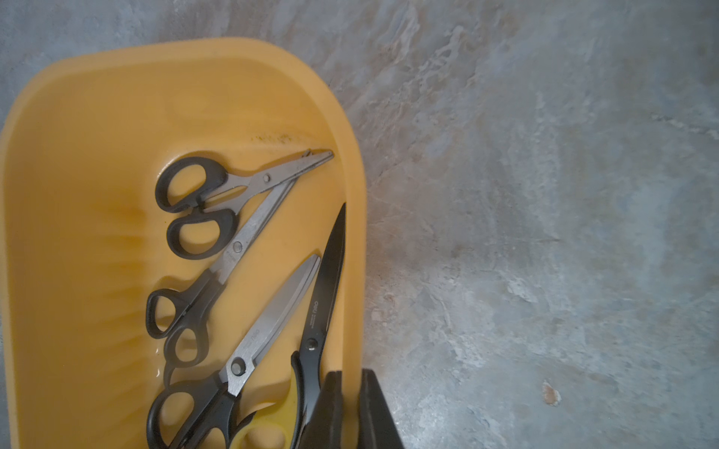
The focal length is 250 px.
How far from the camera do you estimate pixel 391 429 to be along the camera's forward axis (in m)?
0.065

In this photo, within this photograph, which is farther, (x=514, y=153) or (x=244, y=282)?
(x=244, y=282)

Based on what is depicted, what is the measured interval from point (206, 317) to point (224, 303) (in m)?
0.015

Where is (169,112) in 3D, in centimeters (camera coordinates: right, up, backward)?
(-9.3, 5.9, -13.0)

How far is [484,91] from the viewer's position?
12.7 centimetres

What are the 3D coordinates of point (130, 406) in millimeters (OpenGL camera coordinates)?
(-138, -100, -158)

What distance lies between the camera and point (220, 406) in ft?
0.514

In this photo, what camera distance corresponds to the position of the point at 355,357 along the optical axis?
0.077 m

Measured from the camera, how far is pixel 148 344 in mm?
168

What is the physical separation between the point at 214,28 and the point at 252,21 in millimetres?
27

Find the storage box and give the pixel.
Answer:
[356,174]

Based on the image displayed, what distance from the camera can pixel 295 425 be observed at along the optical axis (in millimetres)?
142

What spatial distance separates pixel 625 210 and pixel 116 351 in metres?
0.284

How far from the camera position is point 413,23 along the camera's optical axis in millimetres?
132

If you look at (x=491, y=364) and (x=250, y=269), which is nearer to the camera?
(x=491, y=364)

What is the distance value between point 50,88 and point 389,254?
0.165 meters

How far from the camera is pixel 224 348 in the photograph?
161 millimetres
